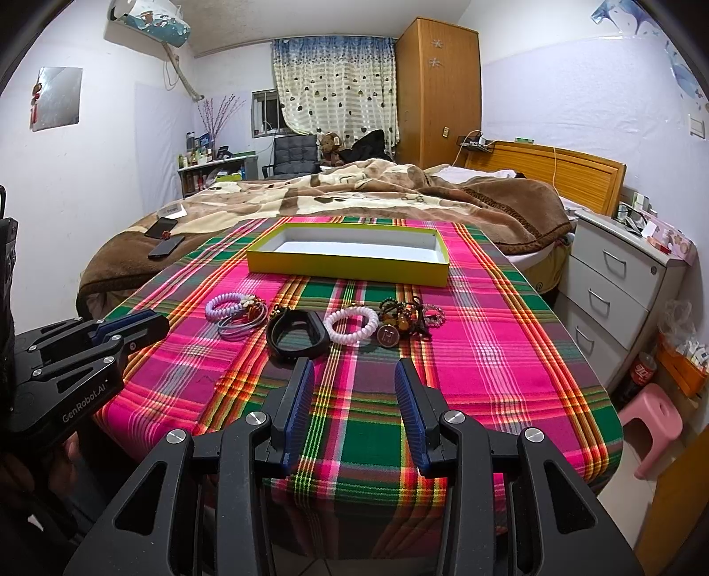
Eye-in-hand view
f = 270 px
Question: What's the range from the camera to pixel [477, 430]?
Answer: 2.7 inches

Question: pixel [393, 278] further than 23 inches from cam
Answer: no

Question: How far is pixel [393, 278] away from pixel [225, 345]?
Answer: 8.6 inches

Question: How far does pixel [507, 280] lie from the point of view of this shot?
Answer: 14.2 inches

